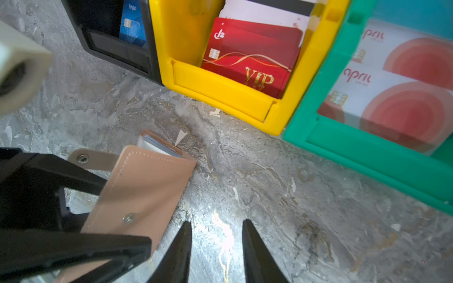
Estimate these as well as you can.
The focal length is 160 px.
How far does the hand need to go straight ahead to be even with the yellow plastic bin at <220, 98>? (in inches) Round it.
3 inches.
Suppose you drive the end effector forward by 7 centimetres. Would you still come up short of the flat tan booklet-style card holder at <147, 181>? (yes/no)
No
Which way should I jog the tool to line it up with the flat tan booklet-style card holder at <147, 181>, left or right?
Looks like left.
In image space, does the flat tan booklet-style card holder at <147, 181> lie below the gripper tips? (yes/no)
No.
